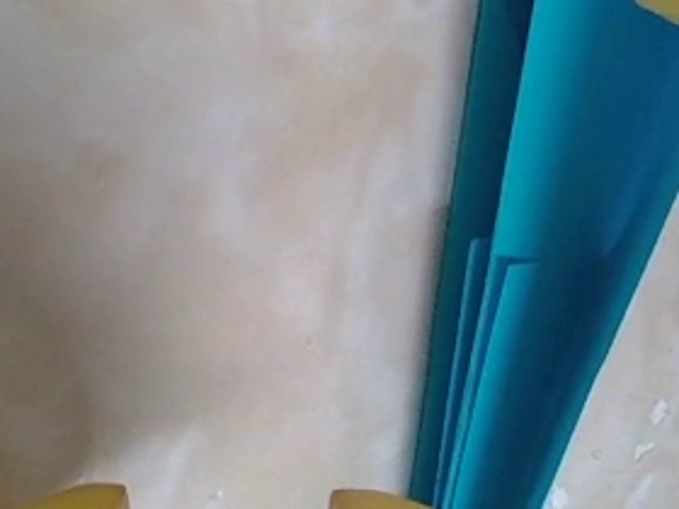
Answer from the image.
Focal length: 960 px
depth to point (505, 418)	15.2 cm.
lens-to-point (272, 226) distance	11.5 cm.
range point (204, 209) to point (508, 13)	6.4 cm.
lens-to-point (622, 243) distance	16.7 cm.
camera range to point (532, 30)	13.8 cm.
camera-to-point (204, 209) distance	10.6 cm.
